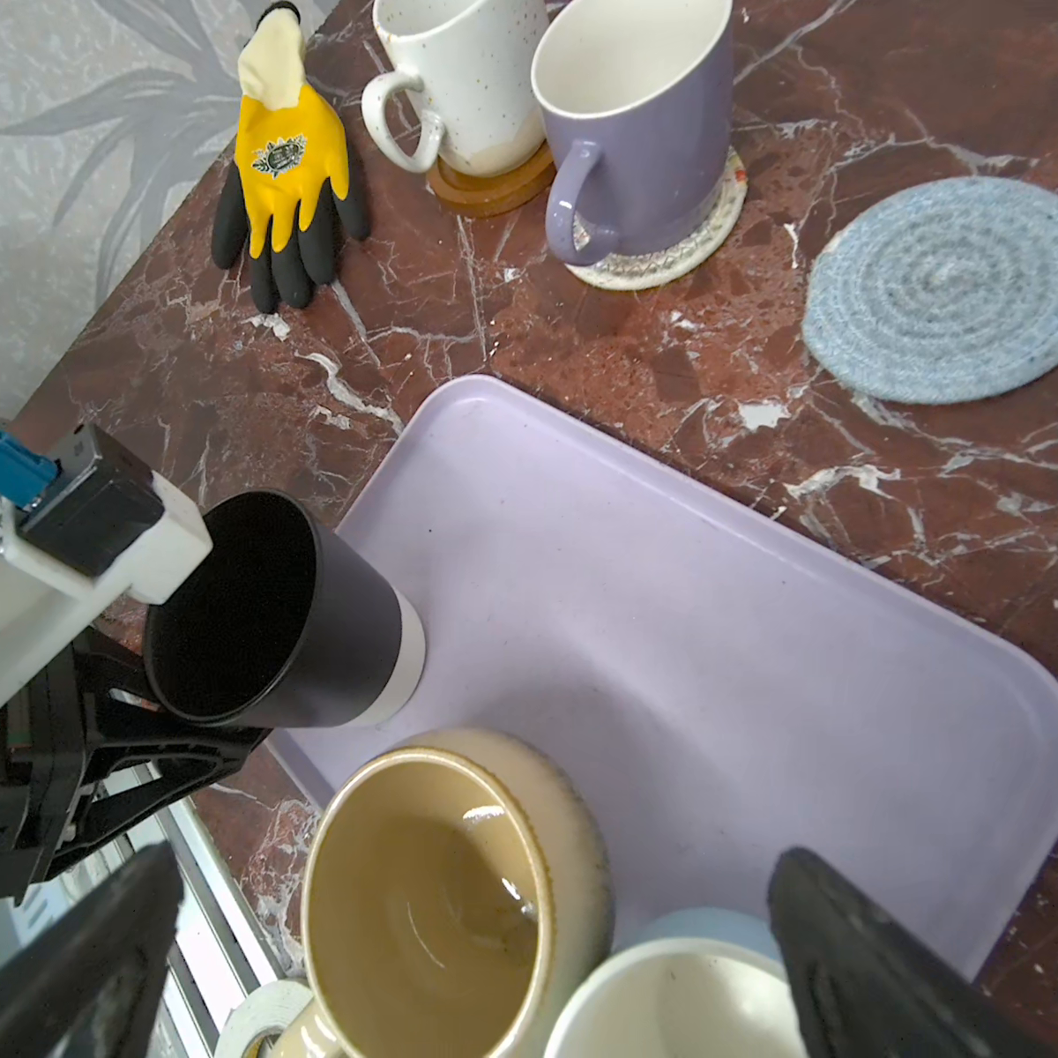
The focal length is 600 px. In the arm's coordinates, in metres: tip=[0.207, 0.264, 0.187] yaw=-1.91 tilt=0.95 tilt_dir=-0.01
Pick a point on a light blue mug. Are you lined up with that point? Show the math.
Light blue mug: at (690, 994)
Where the gripper would land if lowered vertically: (637, 832)
Offset right in the picture ~ 0.014 m
Offset up in the picture ~ -0.049 m
Picture right, in the arm's axes = (cos(yaw), sin(yaw)) = (cos(-1.91), sin(-1.91)) = (-0.333, -0.943)
Picture up, in the arm's axes = (-sin(yaw), cos(yaw)) = (0.943, -0.333)
Move = offset right * picture right + offset up * picture up = 0.014 * (-0.333, -0.943) + (-0.049) * (0.943, -0.333) = (-0.051, 0.003) m
Target = tip + move = (0.207, 0.264) + (-0.051, 0.003) = (0.156, 0.267) m
Distance to move = sqrt((-0.051)**2 + 0.003**2) = 0.051 m
Lined up (within 0.02 m)? 0.051 >= 0.02, so no
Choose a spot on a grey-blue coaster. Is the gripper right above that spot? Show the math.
Grey-blue coaster: at (960, 288)
Where the gripper would land if lowered vertically: (637, 832)
Offset right in the picture ~ 0.162 m
Offset up in the picture ~ 0.200 m
Picture right, in the arm's axes = (cos(yaw), sin(yaw)) = (cos(-1.91), sin(-1.91)) = (-0.333, -0.943)
Picture up, in the arm's axes = (-sin(yaw), cos(yaw)) = (0.943, -0.333)
Move = offset right * picture right + offset up * picture up = 0.162 * (-0.333, -0.943) + 0.200 * (0.943, -0.333) = (0.135, -0.219) m
Target = tip + move = (0.207, 0.264) + (0.135, -0.219) = (0.342, 0.045) m
Distance to move = sqrt(0.135**2 + (-0.219)**2) = 0.257 m
Lined up (within 0.02 m)? 0.257 >= 0.02, so no
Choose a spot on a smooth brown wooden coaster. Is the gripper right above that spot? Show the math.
Smooth brown wooden coaster: at (479, 196)
Where the gripper would land if lowered vertically: (637, 832)
Offset right in the picture ~ -0.056 m
Offset up in the picture ~ 0.350 m
Picture right, in the arm's axes = (cos(yaw), sin(yaw)) = (cos(-1.91), sin(-1.91)) = (-0.333, -0.943)
Picture up, in the arm's axes = (-sin(yaw), cos(yaw)) = (0.943, -0.333)
Move = offset right * picture right + offset up * picture up = -0.056 * (-0.333, -0.943) + 0.350 * (0.943, -0.333) = (0.349, -0.064) m
Target = tip + move = (0.207, 0.264) + (0.349, -0.064) = (0.556, 0.200) m
Distance to move = sqrt(0.349**2 + (-0.064)**2) = 0.355 m
Lined up (within 0.02 m)? 0.355 >= 0.02, so no
